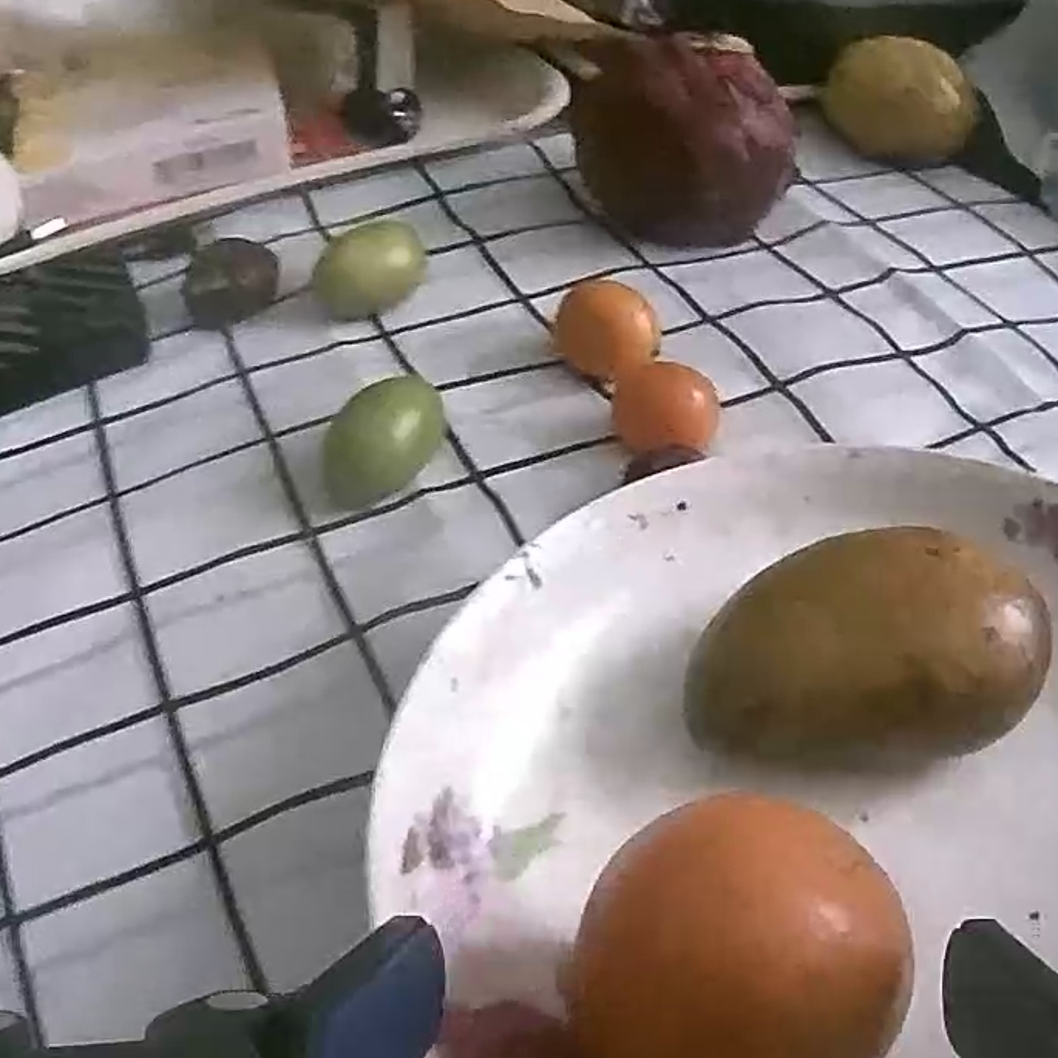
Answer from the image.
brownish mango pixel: (867, 641)
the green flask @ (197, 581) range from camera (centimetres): Not in this picture
